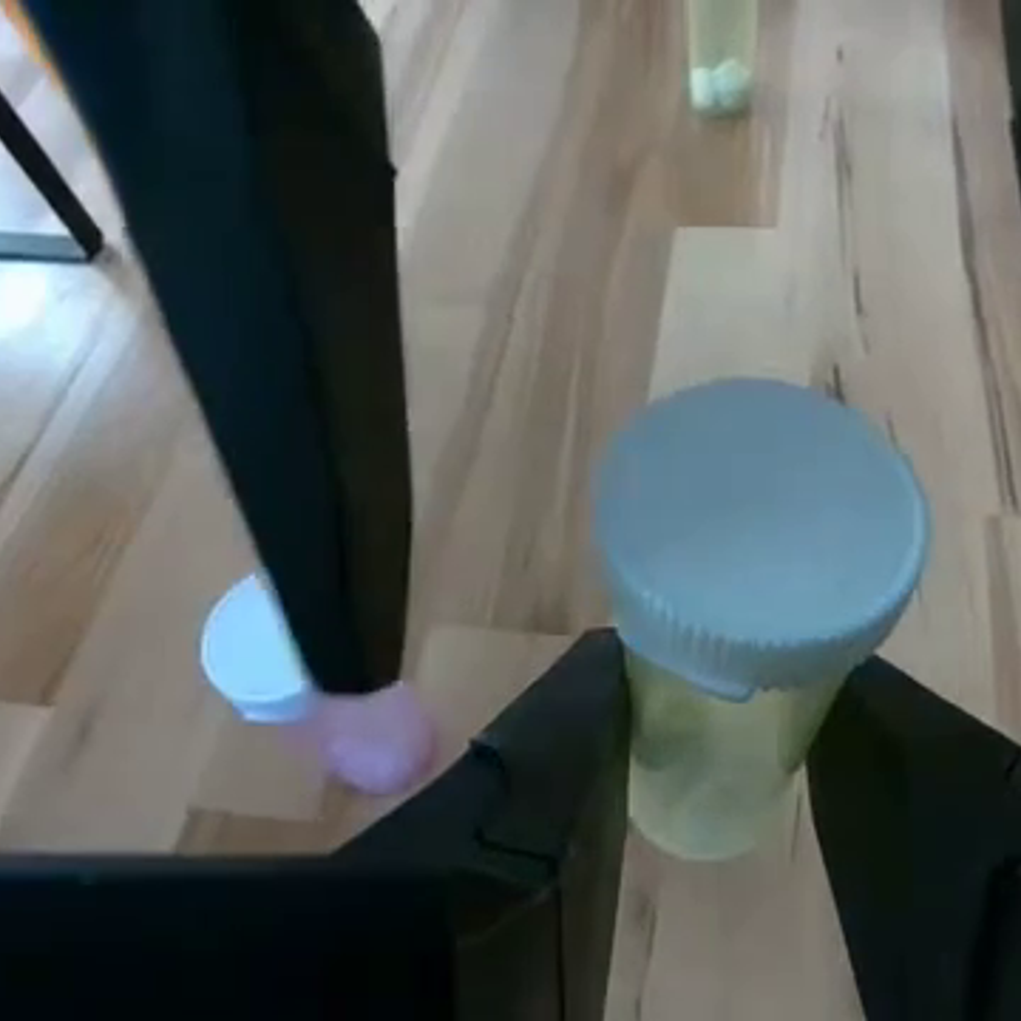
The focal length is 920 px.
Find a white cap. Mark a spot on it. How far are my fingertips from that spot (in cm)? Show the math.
Where the fingertips would meet: pixel (732, 679), depth: about 11.0 cm
White cap: pixel (764, 523), depth: about 7.0 cm
Forward = object depth - fingertip depth = 7.0 - 11.0 = -4.0 cm
Right of the fingertips: about -0.1 cm
Down from the fingertips: about -1.9 cm
Distance = sqrt(forward^2 + right^2 + down^2) = sqrt((-4.0)^2 + (-0.1)^2 + (-1.9)^2) = 4.4 cm
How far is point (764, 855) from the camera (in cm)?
18.8
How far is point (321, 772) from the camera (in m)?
0.20
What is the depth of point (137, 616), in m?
0.23
